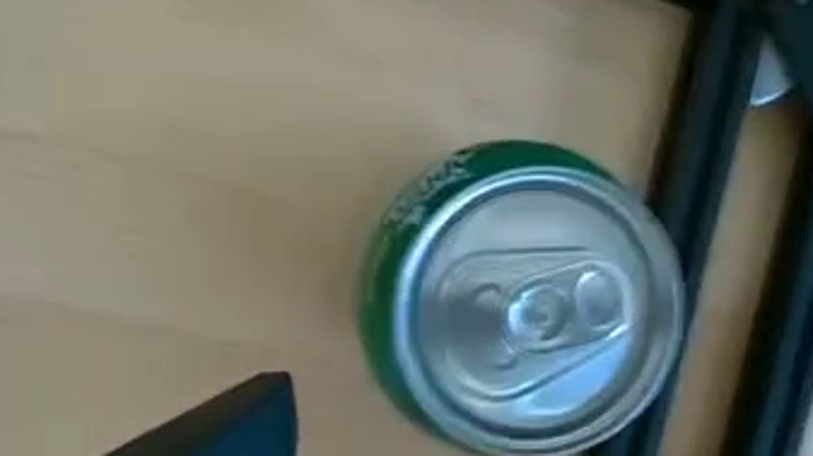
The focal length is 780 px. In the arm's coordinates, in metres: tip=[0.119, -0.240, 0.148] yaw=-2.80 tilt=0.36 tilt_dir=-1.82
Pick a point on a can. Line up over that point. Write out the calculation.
Can: at (522, 295)
Spot straight below the gripper: (523, 358)
Offset right in the picture ≈ -0.001 m
Offset up in the picture ≈ 0.012 m
Picture right, in the arm's axes = (cos(yaw), sin(yaw)) = (cos(-2.80), sin(-2.80)) = (-0.942, -0.335)
Picture up, in the arm's axes = (-sin(yaw), cos(yaw)) = (0.335, -0.942)
Move = offset right * picture right + offset up * picture up = -0.001 * (-0.942, -0.335) + 0.012 * (0.335, -0.942) = (0.005, -0.011) m
Goal = tip + move = (0.119, -0.240) + (0.005, -0.011) = (0.124, -0.251) m
Distance to move = sqrt(0.005^2 + (-0.011)^2) = 0.012 m
Lined up to begin with (within 0.02 m)? 0.012 < 0.02, so yes
